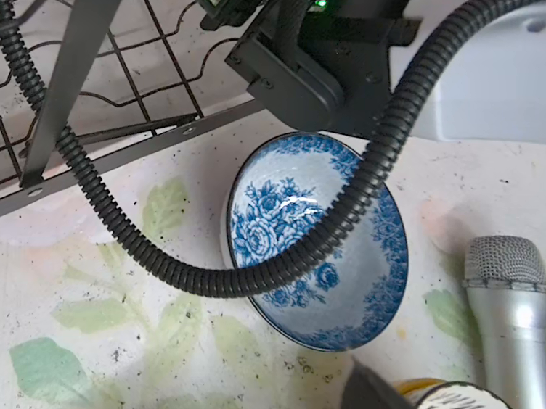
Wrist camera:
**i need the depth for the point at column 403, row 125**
About 0.175 m.

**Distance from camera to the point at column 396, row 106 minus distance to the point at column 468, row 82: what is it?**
Something like -0.035 m.

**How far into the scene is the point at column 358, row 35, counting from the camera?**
Its depth is about 0.209 m.

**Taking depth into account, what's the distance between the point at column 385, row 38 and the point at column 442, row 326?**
0.270 m

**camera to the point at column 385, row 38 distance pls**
That's 0.205 m.

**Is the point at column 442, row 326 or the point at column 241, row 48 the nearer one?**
That would be the point at column 241, row 48.

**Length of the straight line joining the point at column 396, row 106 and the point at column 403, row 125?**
Close to 0.006 m.

